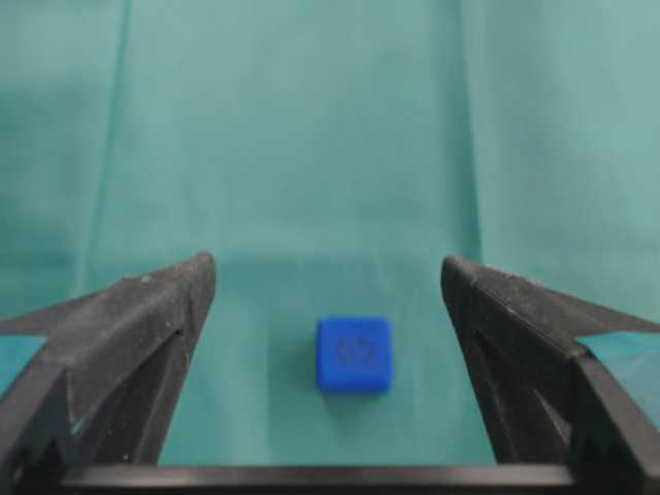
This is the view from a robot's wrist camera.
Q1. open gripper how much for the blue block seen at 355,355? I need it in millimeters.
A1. about 39 mm

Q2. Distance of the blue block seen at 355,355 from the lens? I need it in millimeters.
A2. about 336 mm

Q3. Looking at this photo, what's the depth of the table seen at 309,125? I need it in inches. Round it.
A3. about 17 in

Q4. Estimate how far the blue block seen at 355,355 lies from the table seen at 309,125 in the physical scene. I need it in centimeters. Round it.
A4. about 16 cm

